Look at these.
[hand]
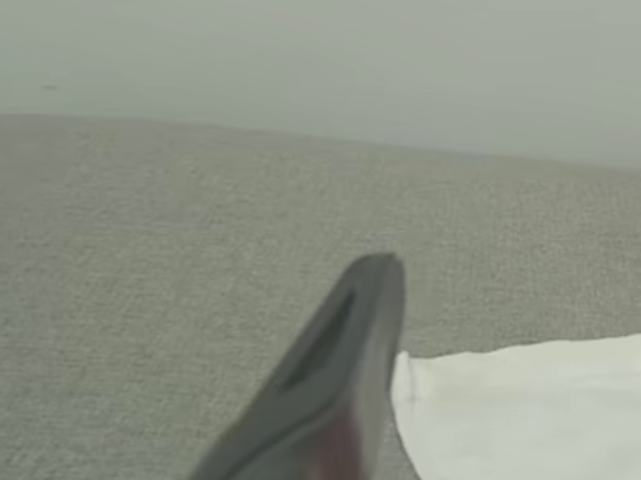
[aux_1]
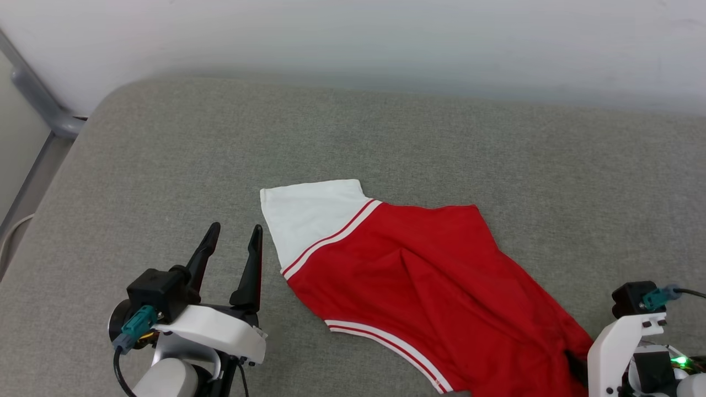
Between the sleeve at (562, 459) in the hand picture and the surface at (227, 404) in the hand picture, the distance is 11 cm.
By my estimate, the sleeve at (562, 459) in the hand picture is 26 cm from the camera.
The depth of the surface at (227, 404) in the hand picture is 30 cm.
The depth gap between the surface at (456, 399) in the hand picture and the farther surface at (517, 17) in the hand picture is 29 cm.
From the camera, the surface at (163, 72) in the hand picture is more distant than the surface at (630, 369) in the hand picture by 38 cm.
